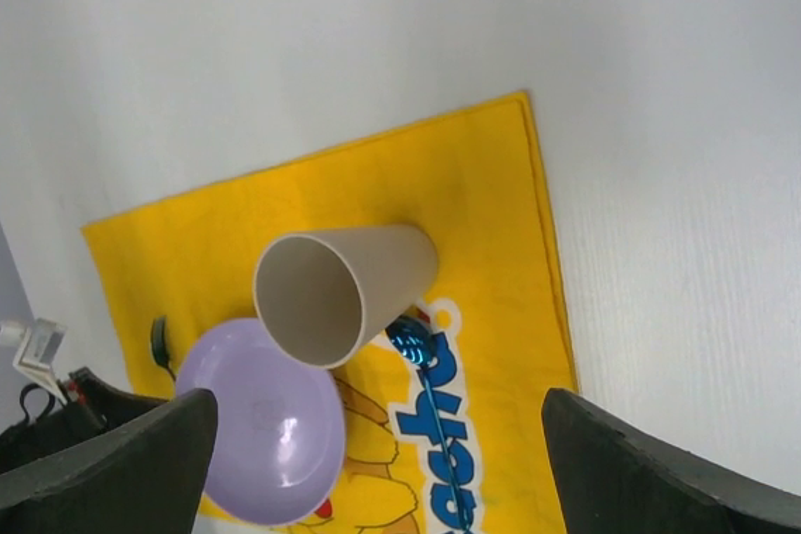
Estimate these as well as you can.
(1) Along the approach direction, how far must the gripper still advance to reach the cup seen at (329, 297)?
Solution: 8 in
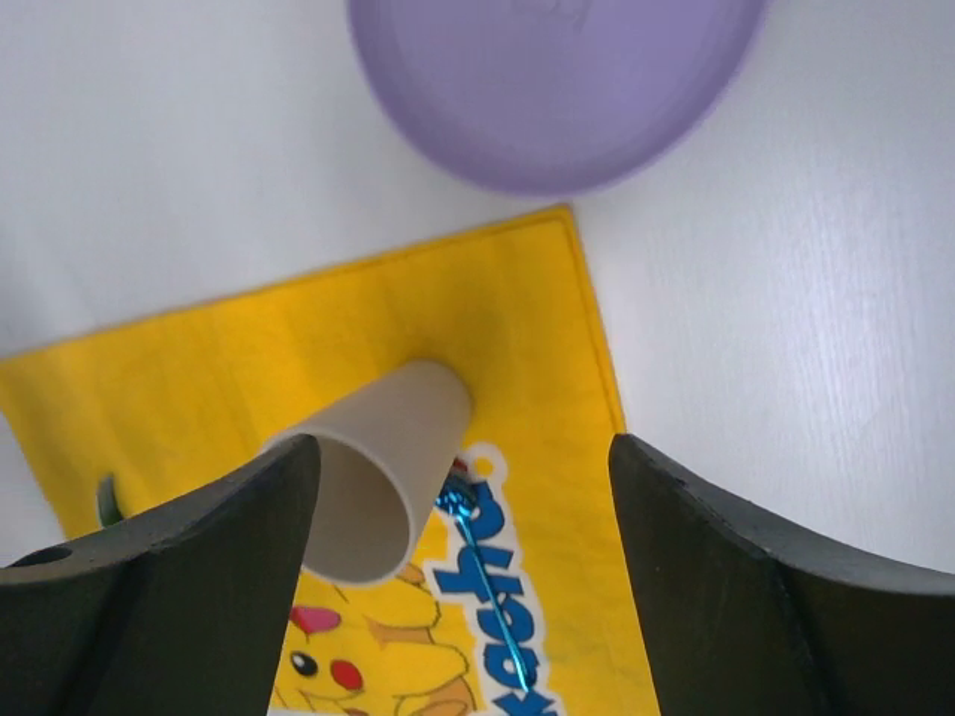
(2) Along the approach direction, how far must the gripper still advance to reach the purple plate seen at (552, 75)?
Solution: 9 in
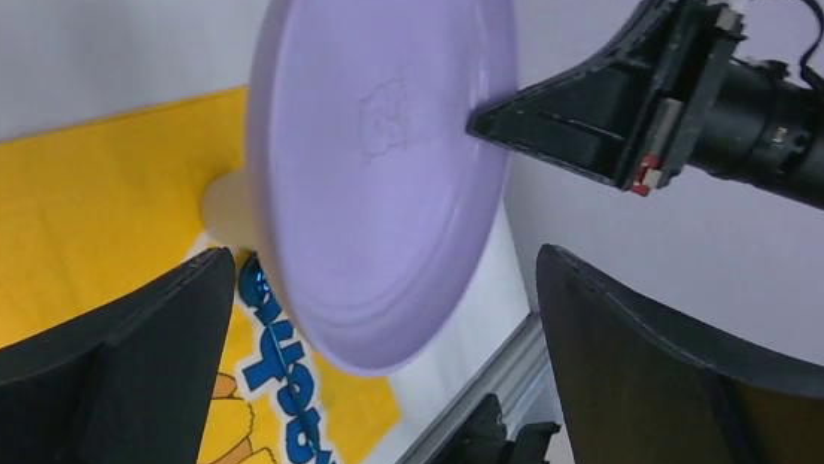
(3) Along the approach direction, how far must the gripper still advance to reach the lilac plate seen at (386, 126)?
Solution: 4 in
